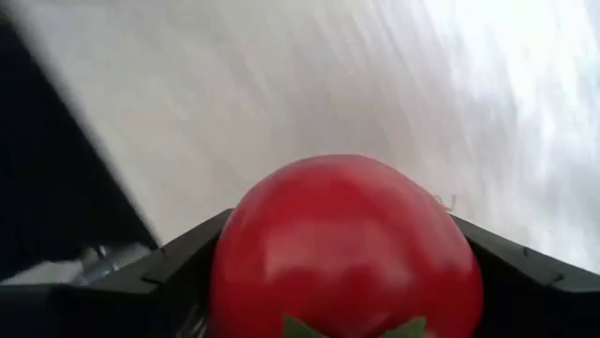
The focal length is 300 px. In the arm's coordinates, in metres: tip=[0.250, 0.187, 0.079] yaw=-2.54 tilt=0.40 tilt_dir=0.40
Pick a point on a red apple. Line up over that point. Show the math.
Red apple: pixel (346, 246)
Spot straight below the gripper: (333, 222)
Offset right in the picture ≈ 0.014 m
Offset up in the picture ≈ 0.016 m (as if seen from straight overhead; perspective puts the point's pixel below the landing spot)
Picture right, in the arm's axes = (cos(yaw), sin(yaw)) = (cos(-2.54), sin(-2.54)) = (-0.824, -0.566)
Picture up, in the arm's axes = (-sin(yaw), cos(yaw)) = (0.566, -0.824)
Move = offset right * picture right + offset up * picture up = 0.014 * (-0.824, -0.566) + 0.016 * (0.566, -0.824) = (-0.002, -0.021) m
Goal = tip + move = (0.250, 0.187) + (-0.002, -0.021) = (0.248, 0.166) m
Distance to move = sqrt((-0.002)^2 + (-0.021)^2) = 0.021 m
Lined up already (within 0.02 m)? 0.021 >= 0.02, so no
